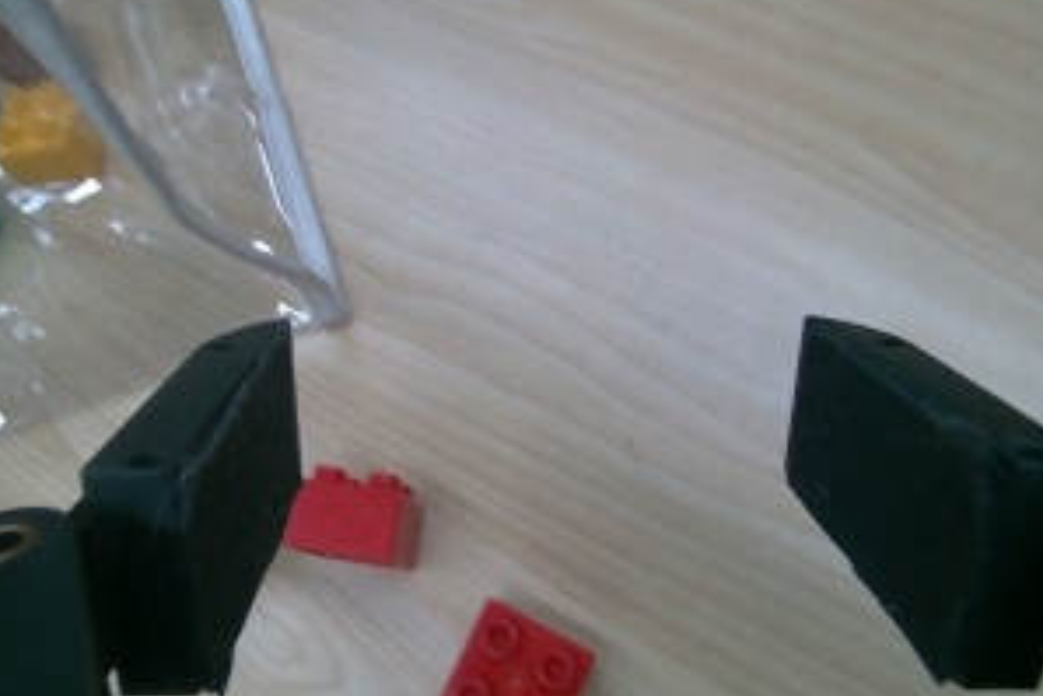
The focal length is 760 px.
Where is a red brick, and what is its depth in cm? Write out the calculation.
Pixel: (355, 515)
Edge pixels: (349, 562), (364, 476)
Size in pixels = sqrt((364 - 349)**2 + (562 - 476)**2) = 87 px
Real size ~ 2.2 cm
Depth = focal length * real size / size in pixels = 760 * 2.2 / 87 = 19.2 cm
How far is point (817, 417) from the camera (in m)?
0.096
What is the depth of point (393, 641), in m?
0.219
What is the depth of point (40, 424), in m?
0.259
